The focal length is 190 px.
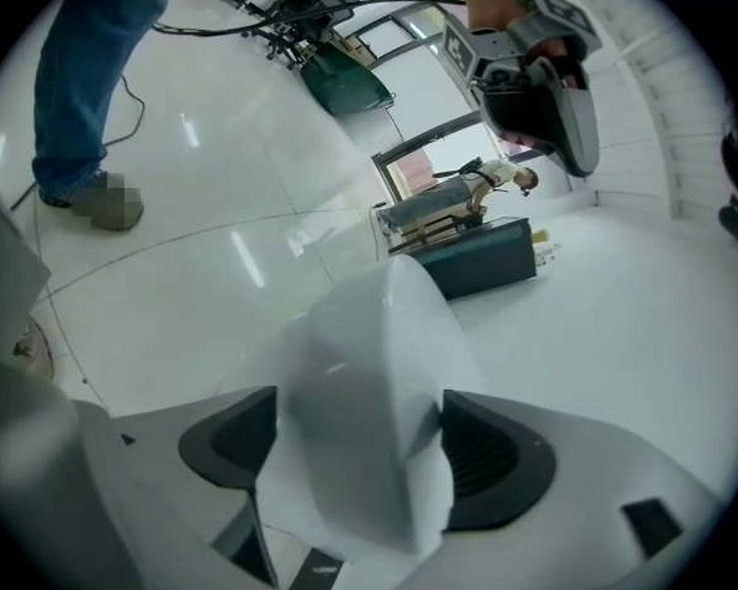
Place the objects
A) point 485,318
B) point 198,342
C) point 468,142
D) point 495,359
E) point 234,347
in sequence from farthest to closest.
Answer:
1. point 468,142
2. point 485,318
3. point 495,359
4. point 234,347
5. point 198,342

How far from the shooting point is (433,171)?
104.32 inches

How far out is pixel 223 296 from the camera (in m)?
0.392

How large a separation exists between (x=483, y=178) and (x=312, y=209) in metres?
1.562

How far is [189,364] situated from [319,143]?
1581 mm

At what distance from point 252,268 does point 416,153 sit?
10.670ft

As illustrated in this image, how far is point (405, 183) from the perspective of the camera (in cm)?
289.0

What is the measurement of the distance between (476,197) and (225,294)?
1996 mm

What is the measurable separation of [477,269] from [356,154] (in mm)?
1976

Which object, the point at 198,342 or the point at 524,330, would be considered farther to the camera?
the point at 524,330

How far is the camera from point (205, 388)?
0.290 meters

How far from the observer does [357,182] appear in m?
1.660

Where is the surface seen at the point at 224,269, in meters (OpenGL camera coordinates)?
(-0.376, 0.069, -0.412)

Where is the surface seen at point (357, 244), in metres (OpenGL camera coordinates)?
(-0.071, 0.328, -1.196)

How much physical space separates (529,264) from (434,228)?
56.05 inches

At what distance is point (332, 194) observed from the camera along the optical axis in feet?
3.627

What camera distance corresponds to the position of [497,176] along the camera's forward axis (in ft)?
4.434

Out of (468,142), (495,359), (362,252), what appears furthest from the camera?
(468,142)

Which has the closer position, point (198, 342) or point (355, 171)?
point (198, 342)

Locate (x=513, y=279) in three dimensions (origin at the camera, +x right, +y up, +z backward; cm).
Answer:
(100.4, 11.2, -113.5)

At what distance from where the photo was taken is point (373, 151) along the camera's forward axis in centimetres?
259.5

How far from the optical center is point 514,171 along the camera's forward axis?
1.309m

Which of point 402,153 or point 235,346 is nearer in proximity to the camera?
point 235,346
